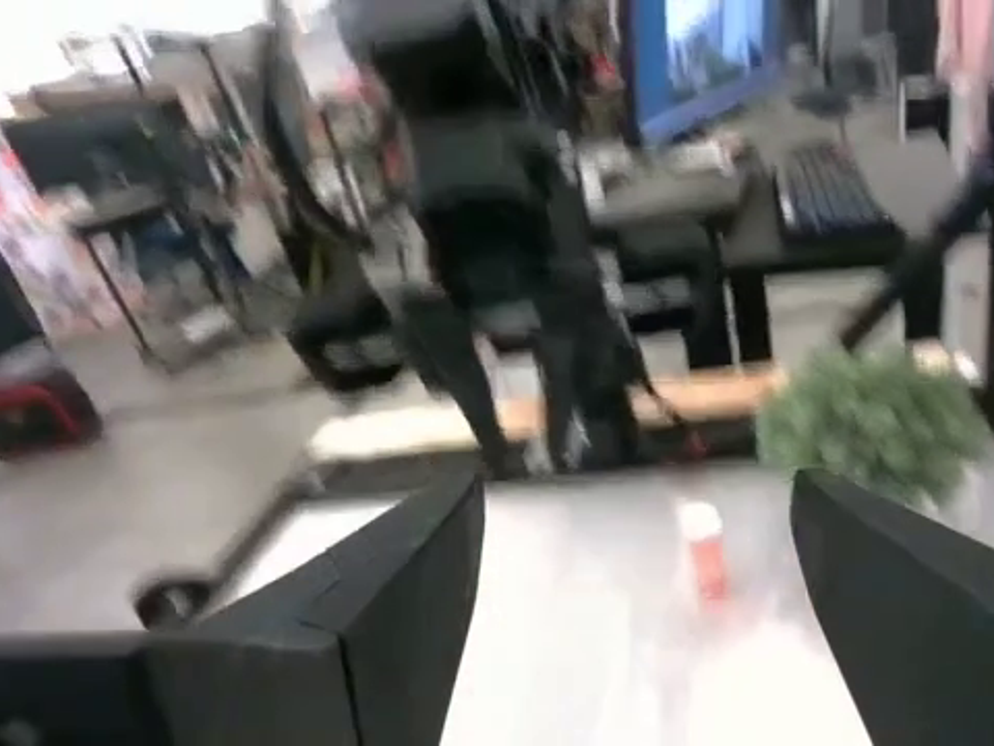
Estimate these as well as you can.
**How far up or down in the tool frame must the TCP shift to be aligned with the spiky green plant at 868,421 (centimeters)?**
down by 12.0 centimetres

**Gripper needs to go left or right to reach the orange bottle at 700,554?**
right

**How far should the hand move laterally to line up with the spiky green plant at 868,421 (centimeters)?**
right by 17.8 centimetres

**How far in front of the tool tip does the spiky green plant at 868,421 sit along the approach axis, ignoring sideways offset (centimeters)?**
30.6 centimetres

